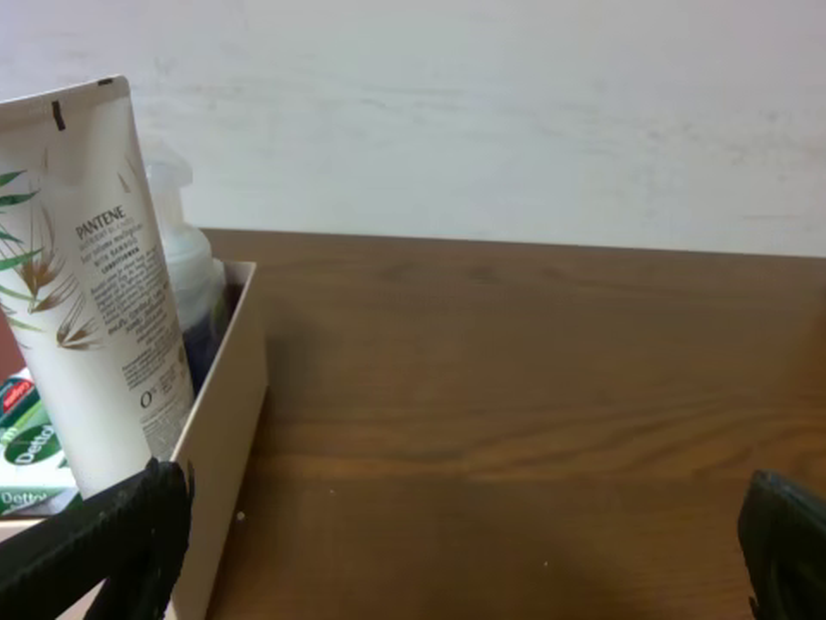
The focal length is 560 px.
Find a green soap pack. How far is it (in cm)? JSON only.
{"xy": [23, 484], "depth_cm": 26.1}
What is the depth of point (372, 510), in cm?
30.1
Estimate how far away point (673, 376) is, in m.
0.435
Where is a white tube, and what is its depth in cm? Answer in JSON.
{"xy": [38, 154], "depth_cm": 16.0}
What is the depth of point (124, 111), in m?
0.196
